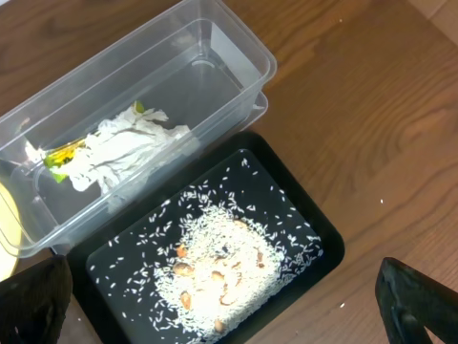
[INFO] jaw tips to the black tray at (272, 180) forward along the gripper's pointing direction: 11.4 inches
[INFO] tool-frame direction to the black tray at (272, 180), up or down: down
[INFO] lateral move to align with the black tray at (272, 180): right: 2.6 inches
